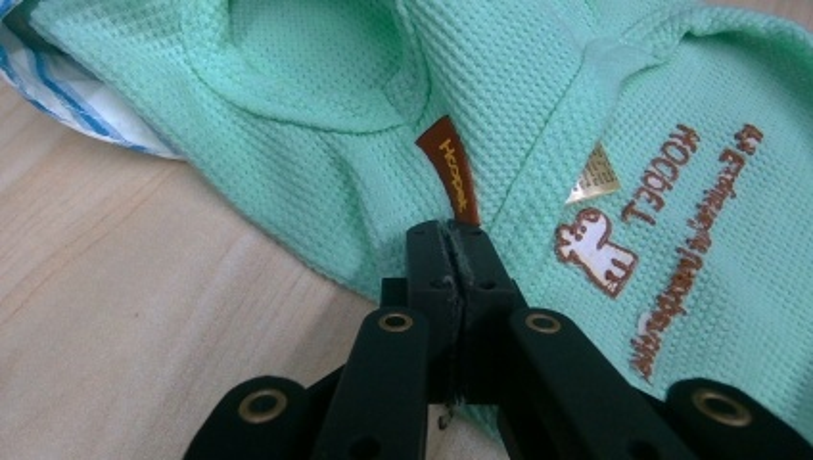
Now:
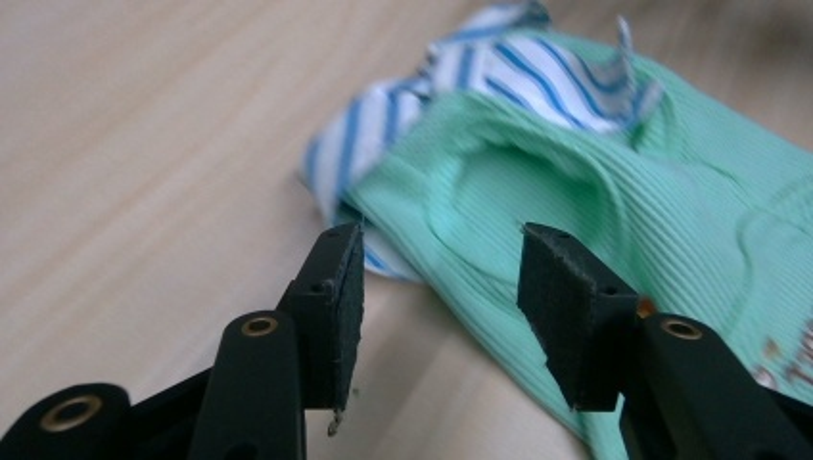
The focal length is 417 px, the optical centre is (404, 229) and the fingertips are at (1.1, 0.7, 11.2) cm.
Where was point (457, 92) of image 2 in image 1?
out of view
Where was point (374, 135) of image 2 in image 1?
out of view
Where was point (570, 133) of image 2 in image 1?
out of view
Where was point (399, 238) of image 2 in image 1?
[142, 97]
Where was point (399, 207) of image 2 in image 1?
[147, 52]
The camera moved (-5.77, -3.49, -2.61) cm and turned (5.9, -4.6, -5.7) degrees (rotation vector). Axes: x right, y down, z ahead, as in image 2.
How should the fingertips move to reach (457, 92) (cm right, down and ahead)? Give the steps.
Match in image 1: out of view, so can't triangulate
Depth by eye ≈ 15.0 cm
Right of the camera = (x − centre x) × depth / focal length = (457 − 404) × 15.0 / 417 = 1.9 cm
Down from the camera = (y − centre y) × depth / focal length = (92 − 229) × 15.0 / 417 = -4.9 cm
Offset = (right, down, depth) − fingertips = (1.9, -4.9, 15.0) − (1.1, 0.7, 11.2) = (0.8, -5.6, 3.8) cm
Between the fingers? no
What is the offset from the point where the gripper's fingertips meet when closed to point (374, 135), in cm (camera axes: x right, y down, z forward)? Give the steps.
Match in image 1: out of view, so can't triangulate
Depth by eye ≈ 14.9 cm
Right of the camera = (x − centre x) × depth / focal length = (374 − 404) × 14.9 / 417 = -1.1 cm
Down from the camera = (y − centre y) × depth / focal length = (135 − 229) × 14.9 / 417 = -3.4 cm
Offset = (right, down, depth) − fingertips = (-1.1, -3.4, 14.9) − (1.1, 0.7, 11.2) = (-2.2, -4.1, 3.7) cm
Between the fingers? no
